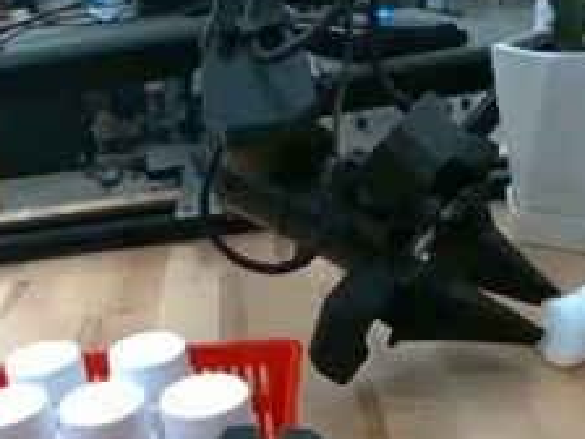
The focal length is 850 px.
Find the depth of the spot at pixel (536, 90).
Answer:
58.3 cm
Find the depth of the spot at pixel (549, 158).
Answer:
59.3 cm
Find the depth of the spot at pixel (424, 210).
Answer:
43.0 cm
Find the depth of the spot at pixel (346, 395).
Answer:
43.9 cm
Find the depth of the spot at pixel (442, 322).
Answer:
43.0 cm
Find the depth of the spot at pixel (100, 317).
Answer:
56.1 cm
